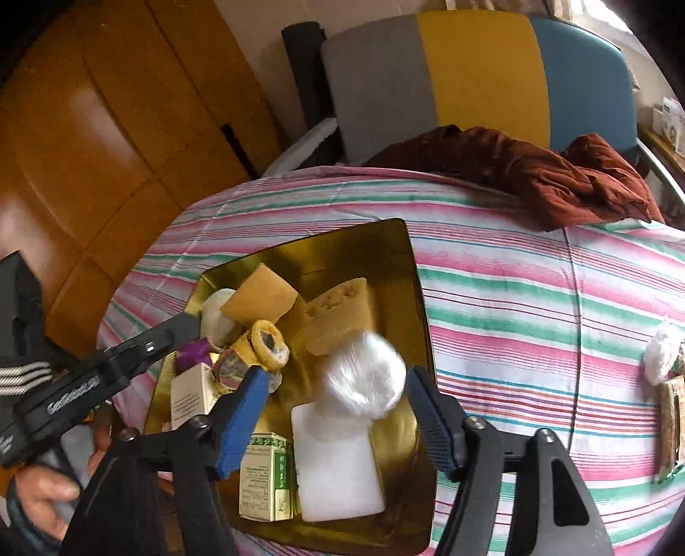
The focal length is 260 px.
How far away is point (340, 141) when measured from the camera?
89.2cm

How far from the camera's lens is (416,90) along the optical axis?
612mm

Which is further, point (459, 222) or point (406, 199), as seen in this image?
point (406, 199)

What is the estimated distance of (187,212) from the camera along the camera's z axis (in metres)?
0.702

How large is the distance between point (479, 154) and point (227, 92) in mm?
1184

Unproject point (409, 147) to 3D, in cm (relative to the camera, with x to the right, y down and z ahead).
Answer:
(16.8, -34.9, 51.9)

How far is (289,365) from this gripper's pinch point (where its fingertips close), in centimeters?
13.6

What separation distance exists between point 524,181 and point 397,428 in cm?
30.8

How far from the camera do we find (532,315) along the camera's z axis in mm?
192

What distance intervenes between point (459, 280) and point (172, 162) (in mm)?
1048

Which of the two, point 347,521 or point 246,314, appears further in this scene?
point 246,314

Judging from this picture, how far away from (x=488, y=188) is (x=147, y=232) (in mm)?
1004

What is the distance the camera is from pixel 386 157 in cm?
59.3

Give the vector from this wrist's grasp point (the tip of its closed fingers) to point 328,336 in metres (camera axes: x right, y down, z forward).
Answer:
(-0.008, -0.005, 0.091)

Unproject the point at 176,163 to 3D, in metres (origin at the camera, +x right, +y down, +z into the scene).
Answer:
(-0.622, -0.526, 0.784)

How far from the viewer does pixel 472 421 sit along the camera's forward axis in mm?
70

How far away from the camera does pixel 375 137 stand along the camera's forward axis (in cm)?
81.2

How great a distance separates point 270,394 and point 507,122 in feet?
2.974

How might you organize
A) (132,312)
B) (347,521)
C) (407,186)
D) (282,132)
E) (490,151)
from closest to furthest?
(347,521) < (490,151) < (407,186) < (132,312) < (282,132)

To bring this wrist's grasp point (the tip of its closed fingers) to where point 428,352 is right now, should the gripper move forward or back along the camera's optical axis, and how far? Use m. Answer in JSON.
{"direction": "forward", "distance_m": 0.034}

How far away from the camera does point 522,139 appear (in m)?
0.543

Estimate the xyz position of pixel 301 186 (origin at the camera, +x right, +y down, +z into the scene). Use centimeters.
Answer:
(-7.1, -22.3, 48.7)

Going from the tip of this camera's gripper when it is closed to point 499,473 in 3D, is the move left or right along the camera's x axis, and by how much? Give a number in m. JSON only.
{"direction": "right", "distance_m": 0.041}

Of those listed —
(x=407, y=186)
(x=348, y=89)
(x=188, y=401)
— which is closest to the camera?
(x=188, y=401)

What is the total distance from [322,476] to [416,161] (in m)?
0.518

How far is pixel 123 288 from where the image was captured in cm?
59.0

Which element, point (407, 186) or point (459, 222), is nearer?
point (459, 222)
